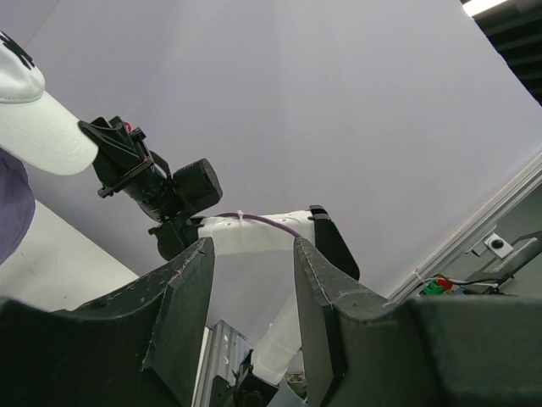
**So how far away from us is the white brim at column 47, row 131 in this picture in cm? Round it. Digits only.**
32

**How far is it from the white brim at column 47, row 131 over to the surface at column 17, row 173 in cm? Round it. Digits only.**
8

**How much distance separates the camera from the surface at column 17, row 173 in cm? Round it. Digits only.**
36

